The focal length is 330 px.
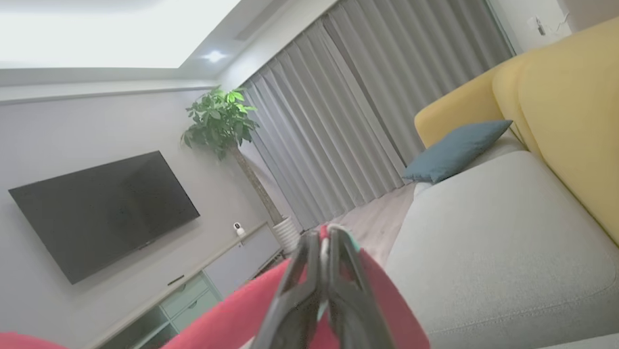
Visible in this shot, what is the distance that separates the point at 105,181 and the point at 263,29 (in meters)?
2.479

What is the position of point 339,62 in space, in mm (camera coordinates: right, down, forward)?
(338, -1241, 3879)

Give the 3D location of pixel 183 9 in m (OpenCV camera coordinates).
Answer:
(-1.129, -1.478, 3.212)

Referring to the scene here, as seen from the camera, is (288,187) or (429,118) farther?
(288,187)

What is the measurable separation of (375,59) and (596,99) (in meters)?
3.439

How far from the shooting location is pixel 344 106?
3.959 m

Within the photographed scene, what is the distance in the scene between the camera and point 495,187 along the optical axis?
1.113 metres

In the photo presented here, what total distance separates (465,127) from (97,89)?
118.86 inches

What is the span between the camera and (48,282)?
6.813ft

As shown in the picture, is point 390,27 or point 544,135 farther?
point 390,27

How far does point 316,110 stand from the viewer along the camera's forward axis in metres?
4.121

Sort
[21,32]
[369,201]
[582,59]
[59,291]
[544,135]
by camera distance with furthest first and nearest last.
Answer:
[369,201] > [21,32] > [59,291] > [544,135] > [582,59]

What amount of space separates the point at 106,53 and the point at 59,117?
0.701 meters

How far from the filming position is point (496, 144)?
1.718m

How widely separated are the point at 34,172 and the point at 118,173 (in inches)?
22.12

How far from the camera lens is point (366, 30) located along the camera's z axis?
145.77 inches

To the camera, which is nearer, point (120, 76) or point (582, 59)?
point (582, 59)

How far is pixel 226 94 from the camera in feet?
12.644

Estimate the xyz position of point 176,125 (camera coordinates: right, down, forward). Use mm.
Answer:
(-1391, -508, 3623)

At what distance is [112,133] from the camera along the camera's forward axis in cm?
298.9

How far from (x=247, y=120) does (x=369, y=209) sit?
66.01 inches

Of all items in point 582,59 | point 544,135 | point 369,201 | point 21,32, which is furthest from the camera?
point 369,201

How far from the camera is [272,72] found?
4246 millimetres
